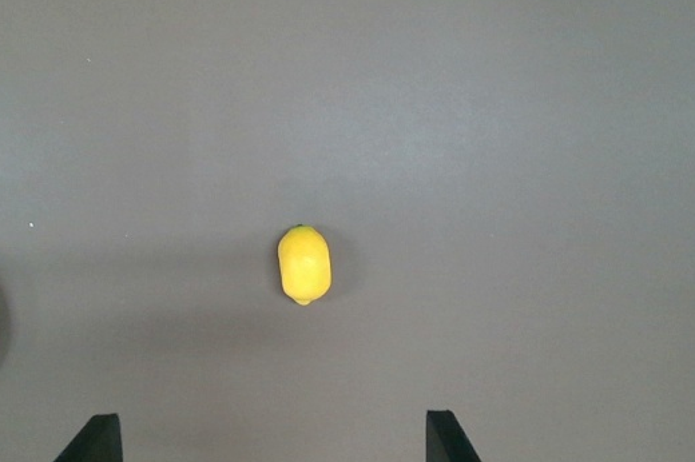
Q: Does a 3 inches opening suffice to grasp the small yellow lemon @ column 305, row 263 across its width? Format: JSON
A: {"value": true}
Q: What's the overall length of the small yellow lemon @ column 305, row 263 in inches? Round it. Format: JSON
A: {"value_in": 3}
